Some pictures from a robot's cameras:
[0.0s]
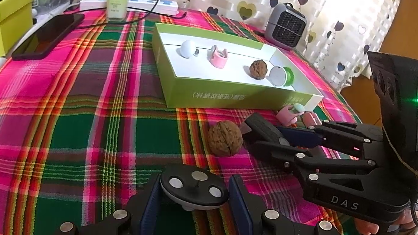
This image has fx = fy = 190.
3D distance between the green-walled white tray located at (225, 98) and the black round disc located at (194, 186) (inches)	4
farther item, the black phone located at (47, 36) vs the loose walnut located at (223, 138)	black phone
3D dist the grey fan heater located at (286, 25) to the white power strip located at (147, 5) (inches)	15
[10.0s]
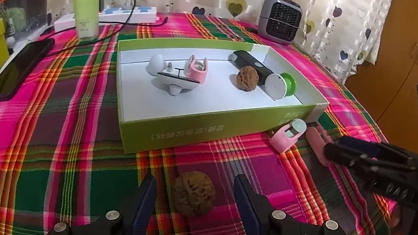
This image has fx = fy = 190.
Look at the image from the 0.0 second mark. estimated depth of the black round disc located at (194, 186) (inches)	4
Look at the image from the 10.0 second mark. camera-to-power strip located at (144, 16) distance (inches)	14
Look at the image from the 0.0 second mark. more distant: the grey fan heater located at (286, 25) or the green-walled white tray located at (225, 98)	grey fan heater
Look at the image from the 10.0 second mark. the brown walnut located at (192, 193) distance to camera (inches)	4
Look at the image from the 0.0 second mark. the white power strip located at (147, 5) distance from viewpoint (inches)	14
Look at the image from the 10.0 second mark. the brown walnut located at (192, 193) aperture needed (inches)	1
